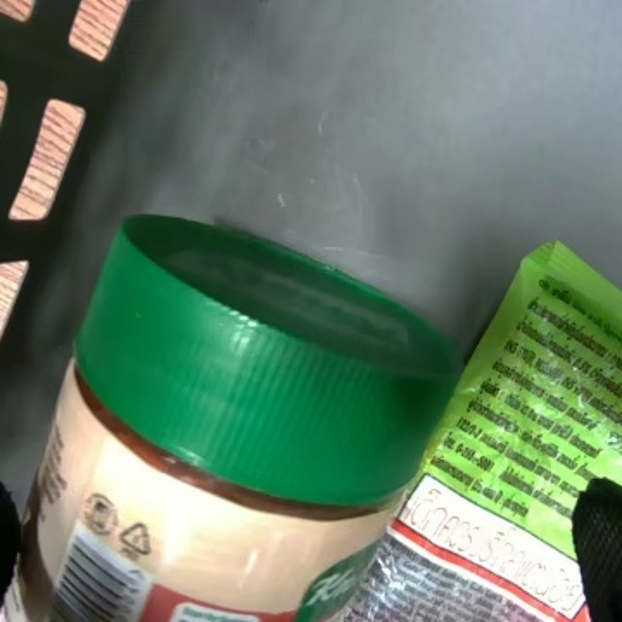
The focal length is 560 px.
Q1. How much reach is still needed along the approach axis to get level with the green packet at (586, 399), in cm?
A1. It's 2.7 cm.

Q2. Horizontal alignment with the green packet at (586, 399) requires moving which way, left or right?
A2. I'm going with right.

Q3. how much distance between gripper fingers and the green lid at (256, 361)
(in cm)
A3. Distance is 3.5 cm.

